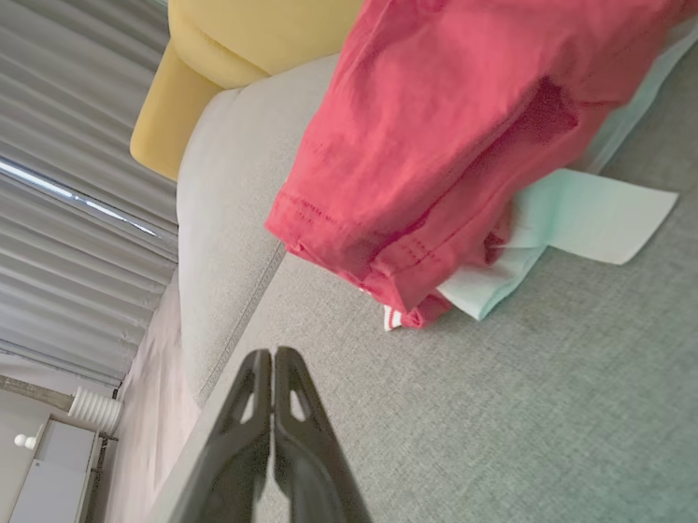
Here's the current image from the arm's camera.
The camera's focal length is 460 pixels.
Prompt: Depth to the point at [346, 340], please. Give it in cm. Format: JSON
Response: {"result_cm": 24.5}

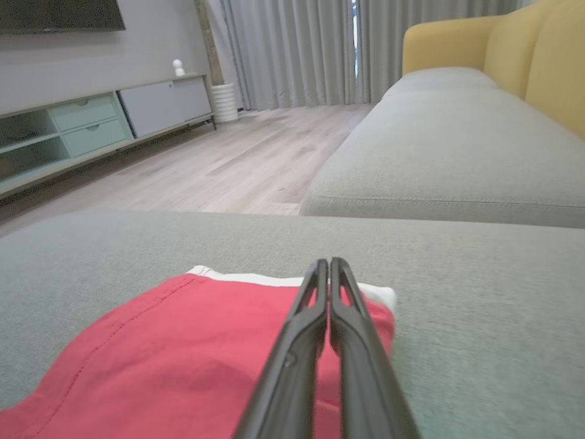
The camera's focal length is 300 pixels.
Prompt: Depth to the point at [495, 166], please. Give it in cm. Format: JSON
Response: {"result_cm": 45.5}

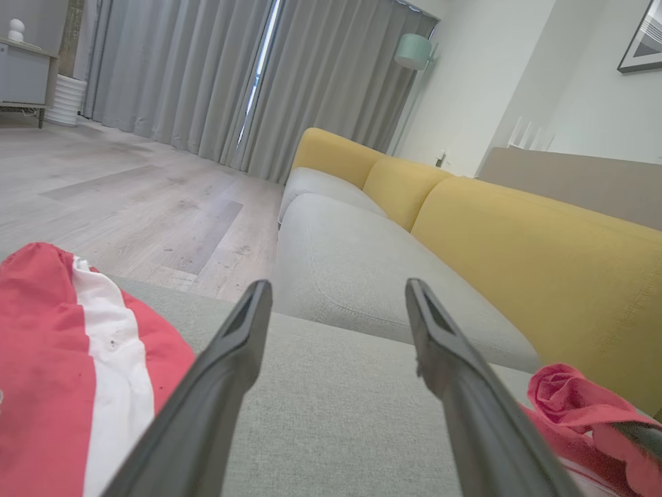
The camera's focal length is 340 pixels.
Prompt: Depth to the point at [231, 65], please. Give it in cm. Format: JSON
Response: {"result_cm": 322.7}

